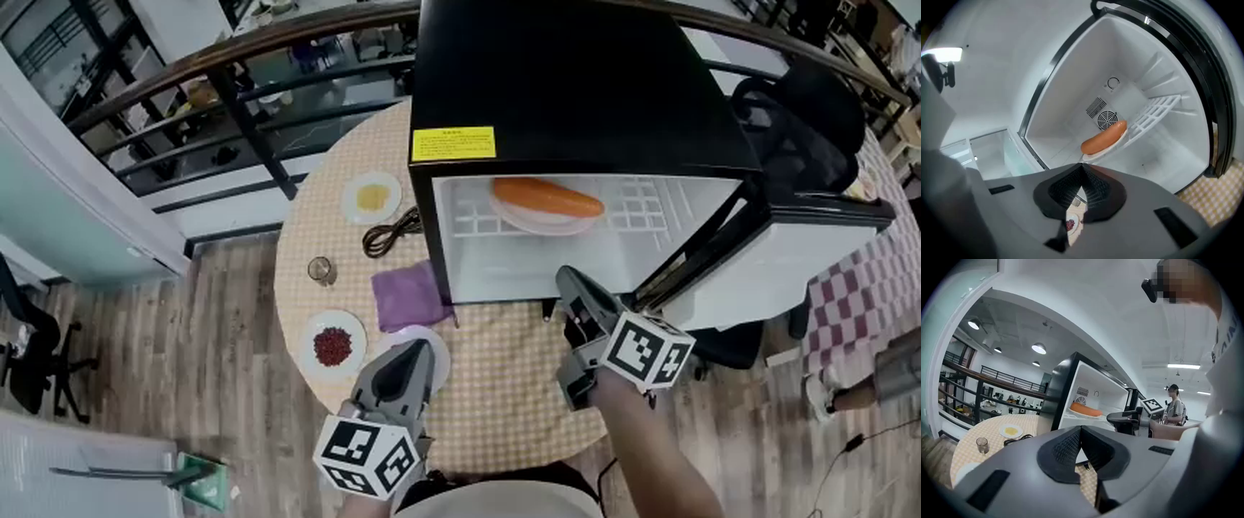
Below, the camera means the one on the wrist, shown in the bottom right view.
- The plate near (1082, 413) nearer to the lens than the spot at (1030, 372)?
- Yes.
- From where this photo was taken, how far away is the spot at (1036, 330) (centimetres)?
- Around 201.3 centimetres.
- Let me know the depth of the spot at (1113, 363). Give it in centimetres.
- Close to 171.0 centimetres.
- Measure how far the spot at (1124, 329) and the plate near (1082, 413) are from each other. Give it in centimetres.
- Around 242.8 centimetres, point to point.
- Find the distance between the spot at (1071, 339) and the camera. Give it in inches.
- I'd say 93.0 inches.
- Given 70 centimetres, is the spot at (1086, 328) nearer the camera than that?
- No.
